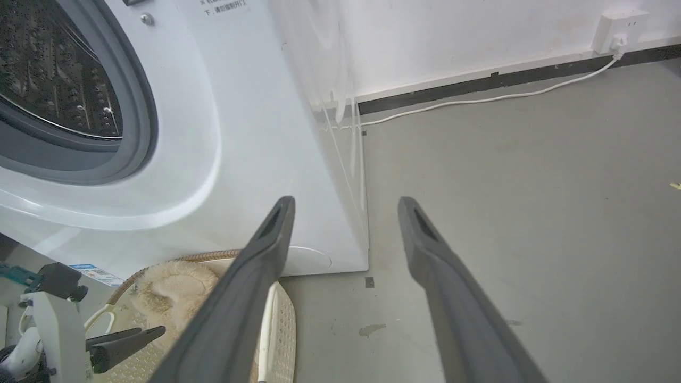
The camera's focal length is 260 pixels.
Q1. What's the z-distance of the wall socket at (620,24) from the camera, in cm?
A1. 59.1 cm or so.

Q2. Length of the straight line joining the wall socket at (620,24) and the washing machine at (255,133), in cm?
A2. Around 91.6 cm, point to point.

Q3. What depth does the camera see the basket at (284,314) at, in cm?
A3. About 38.0 cm.

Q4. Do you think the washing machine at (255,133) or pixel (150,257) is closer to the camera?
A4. I'd say the washing machine at (255,133).

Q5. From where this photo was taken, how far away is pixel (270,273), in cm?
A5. It's about 8.0 cm away.

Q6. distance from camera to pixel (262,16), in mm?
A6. The depth is 172 mm.

